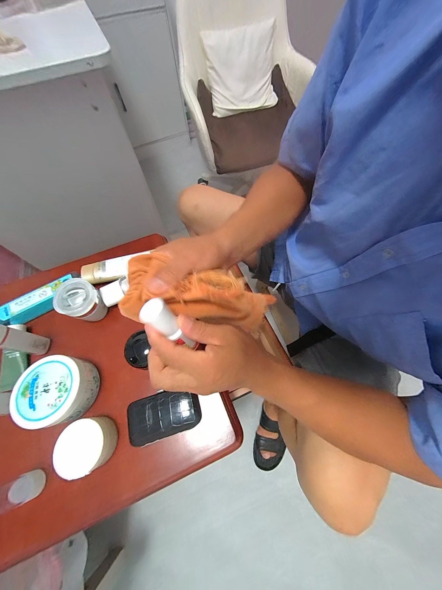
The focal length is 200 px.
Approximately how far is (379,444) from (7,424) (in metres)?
0.531

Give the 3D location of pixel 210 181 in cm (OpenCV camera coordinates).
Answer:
(-5.8, -65.5, 116.9)

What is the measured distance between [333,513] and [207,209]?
1.972 feet

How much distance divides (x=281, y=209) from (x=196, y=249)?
0.174 meters

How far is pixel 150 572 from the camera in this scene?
576 mm

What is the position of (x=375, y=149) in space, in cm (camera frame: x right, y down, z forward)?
(14.9, -14.1, 19.5)

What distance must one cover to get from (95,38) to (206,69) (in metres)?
0.422

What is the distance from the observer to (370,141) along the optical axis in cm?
19.6

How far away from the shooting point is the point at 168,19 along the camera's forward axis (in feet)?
3.276

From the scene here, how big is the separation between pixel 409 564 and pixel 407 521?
100 mm

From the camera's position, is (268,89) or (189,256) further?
(268,89)

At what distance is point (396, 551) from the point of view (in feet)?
1.994

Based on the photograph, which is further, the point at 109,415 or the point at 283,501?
the point at 283,501

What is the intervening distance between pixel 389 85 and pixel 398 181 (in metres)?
0.073

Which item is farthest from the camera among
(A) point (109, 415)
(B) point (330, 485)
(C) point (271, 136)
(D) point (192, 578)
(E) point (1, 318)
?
(C) point (271, 136)

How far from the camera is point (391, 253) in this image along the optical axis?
0.213m

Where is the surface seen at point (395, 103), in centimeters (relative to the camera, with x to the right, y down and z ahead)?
(14.7, -16.1, 17.0)

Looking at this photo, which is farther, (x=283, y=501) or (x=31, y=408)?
(x=283, y=501)

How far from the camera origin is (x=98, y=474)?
28.9 centimetres

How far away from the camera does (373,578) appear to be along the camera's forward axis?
1.900 ft

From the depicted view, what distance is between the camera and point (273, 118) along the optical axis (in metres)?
0.826

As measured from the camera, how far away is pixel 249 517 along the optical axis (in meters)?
0.608

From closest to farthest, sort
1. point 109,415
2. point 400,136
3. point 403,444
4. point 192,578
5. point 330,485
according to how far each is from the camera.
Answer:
point 400,136
point 403,444
point 330,485
point 109,415
point 192,578
